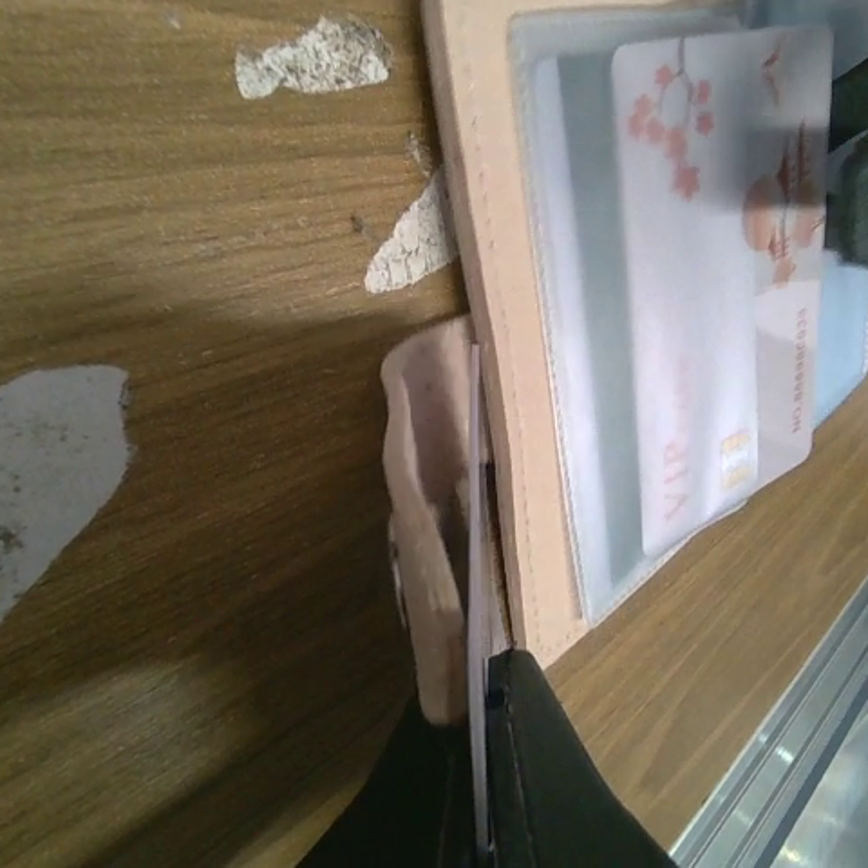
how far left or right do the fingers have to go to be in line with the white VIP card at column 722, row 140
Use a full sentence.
For the fingers to line up with the white VIP card at column 722, row 140, the hand should shift 3.9 centimetres right.
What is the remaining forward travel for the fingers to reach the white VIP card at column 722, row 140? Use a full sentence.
The along-axis distance from the fingertips to the white VIP card at column 722, row 140 works out to 5.4 centimetres.
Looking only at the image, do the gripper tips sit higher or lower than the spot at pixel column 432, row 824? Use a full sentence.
The gripper tips are higher in the image.
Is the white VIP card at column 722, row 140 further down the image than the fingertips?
No.
